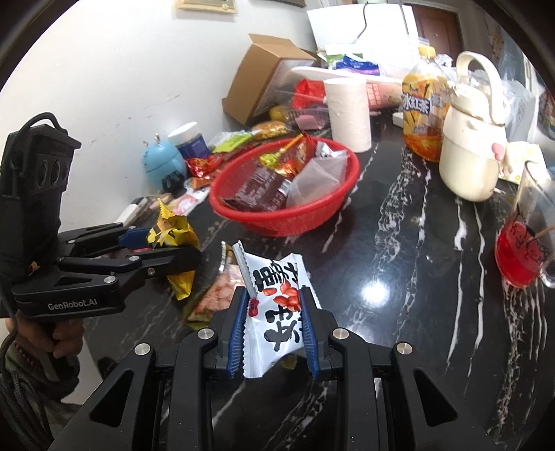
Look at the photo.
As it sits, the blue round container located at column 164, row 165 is 10.4 cm tall.
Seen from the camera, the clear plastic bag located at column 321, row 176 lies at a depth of 20.3 cm.
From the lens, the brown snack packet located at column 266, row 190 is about 23.2 cm away.
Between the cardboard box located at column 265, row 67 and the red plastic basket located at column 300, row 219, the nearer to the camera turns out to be the red plastic basket.
